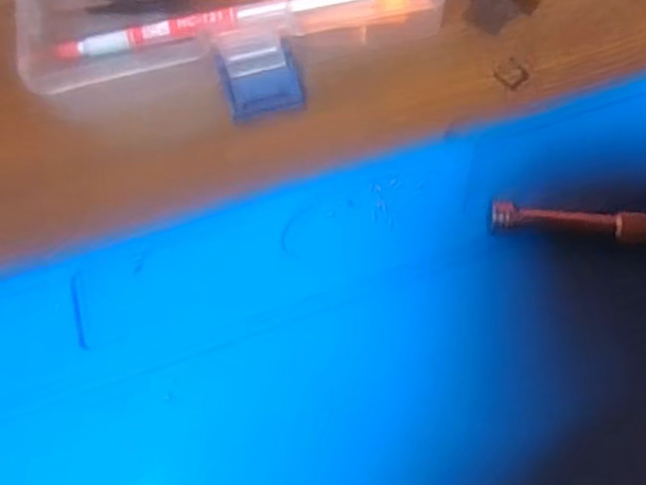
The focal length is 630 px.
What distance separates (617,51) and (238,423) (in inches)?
7.39

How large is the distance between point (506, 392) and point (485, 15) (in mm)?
141

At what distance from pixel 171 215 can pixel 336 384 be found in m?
0.079

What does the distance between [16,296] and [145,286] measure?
0.041 m

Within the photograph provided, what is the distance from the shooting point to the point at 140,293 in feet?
0.691

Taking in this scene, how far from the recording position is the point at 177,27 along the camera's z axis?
0.754ft

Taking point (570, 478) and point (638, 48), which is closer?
point (570, 478)

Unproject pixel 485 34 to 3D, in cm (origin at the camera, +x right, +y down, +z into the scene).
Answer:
(6.2, -8.0, 23.1)

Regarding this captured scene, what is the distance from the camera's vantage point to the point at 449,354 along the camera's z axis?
0.200 meters

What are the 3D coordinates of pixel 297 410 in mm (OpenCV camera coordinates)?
(-7, 50, 196)

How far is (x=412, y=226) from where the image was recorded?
20.8 cm

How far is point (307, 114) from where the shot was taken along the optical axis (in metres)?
0.227

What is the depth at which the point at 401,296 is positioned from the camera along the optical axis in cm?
20.3

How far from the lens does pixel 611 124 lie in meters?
0.212

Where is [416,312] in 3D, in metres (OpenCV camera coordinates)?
(0.030, 0.022, 0.202)

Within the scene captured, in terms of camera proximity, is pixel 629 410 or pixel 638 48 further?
pixel 638 48

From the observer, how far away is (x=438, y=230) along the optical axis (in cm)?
20.6

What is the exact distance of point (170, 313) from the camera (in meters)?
0.208

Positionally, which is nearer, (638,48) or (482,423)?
(482,423)

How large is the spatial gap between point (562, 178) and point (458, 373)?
0.074 meters

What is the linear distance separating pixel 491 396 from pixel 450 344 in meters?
0.020
